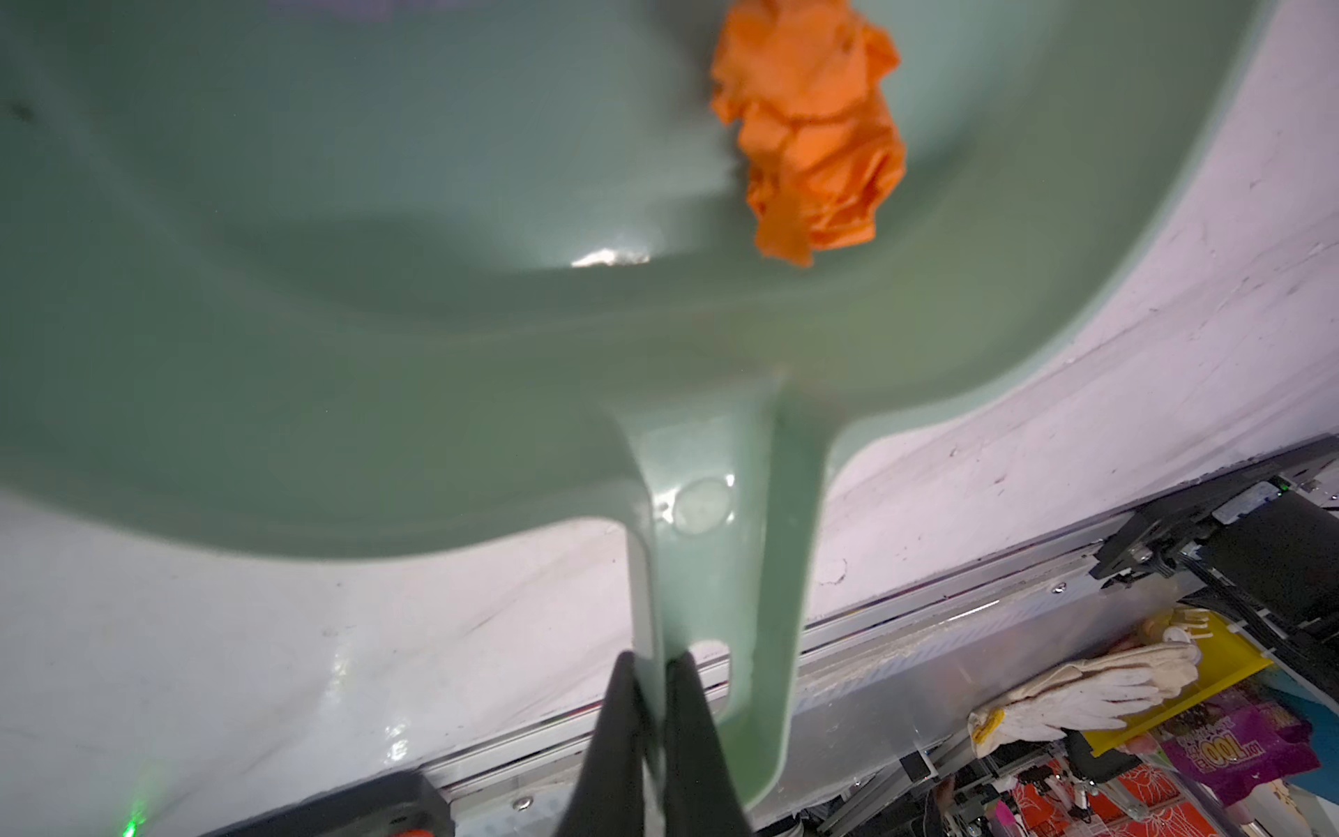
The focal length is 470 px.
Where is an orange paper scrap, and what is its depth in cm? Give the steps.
Position in the image: (812, 131)
Opposite edges: (737, 135), (897, 125)
Apparent size = sqrt((897 - 737)^2 + (135 - 125)^2) = 160 px
Real size: about 2.0 cm
Distance from the camera = focal length * real size / apparent size = 470 * 2.0 / 160 = 5.9 cm
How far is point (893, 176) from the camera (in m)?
0.062
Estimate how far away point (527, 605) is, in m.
0.133
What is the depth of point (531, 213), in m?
0.067
